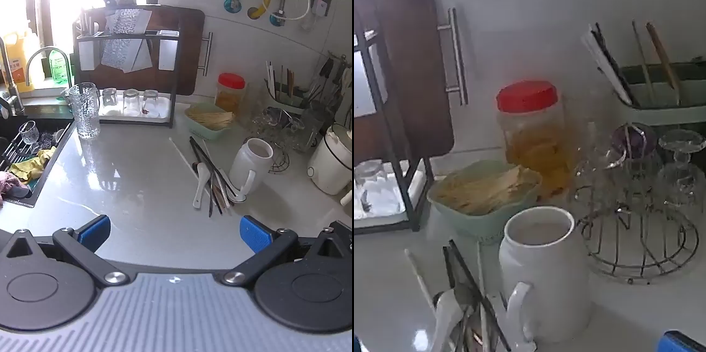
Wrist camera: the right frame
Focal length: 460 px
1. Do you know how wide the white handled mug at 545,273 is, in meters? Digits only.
0.083
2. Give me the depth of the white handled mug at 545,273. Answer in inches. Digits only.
16.8
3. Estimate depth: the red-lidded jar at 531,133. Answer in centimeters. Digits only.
68.2
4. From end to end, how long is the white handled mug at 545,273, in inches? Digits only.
5.6
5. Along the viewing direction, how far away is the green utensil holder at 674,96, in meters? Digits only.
0.637
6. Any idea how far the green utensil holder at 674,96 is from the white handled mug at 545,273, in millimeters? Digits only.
380
